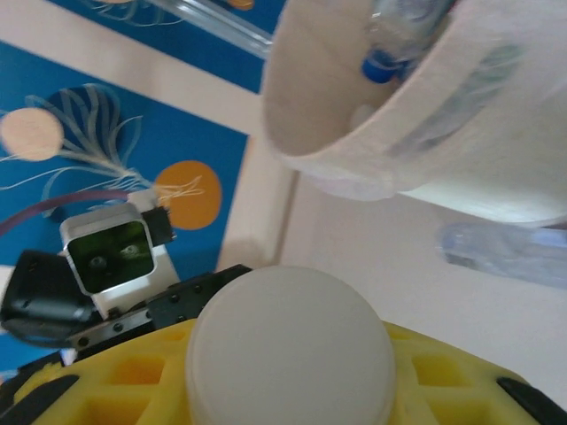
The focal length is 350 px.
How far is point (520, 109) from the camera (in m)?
0.19
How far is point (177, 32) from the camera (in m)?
0.80
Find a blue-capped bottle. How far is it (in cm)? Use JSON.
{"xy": [381, 66], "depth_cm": 32.7}
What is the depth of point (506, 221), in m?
0.35
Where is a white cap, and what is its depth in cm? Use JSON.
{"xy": [287, 341], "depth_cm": 6.0}
